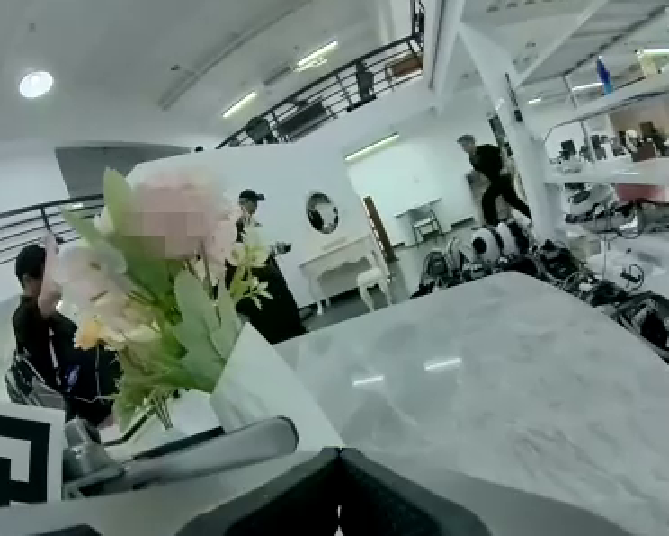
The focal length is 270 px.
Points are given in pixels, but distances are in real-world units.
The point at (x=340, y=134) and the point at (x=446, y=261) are 340 cm apart.
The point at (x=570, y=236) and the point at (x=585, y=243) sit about 16 cm from each other.
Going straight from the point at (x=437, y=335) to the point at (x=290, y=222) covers 357 cm.
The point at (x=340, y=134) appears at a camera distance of 485 cm.
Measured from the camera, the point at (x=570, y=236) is 206 cm away.
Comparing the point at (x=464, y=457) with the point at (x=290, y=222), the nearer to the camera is the point at (x=464, y=457).
